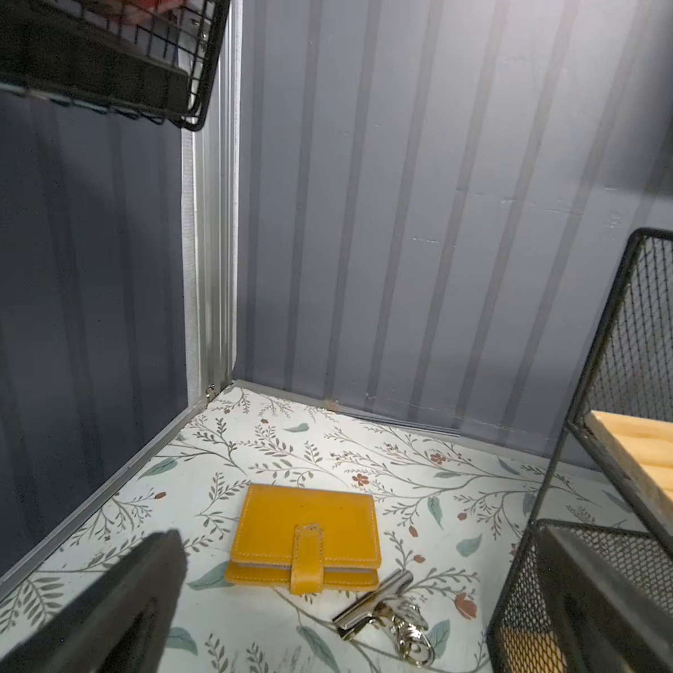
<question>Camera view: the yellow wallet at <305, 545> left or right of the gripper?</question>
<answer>Left, I think.</answer>
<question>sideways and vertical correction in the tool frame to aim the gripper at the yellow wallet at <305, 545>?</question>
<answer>Go 35 millimeters to the left and 157 millimeters down.</answer>
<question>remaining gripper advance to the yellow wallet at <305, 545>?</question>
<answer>Approximately 114 millimeters.</answer>
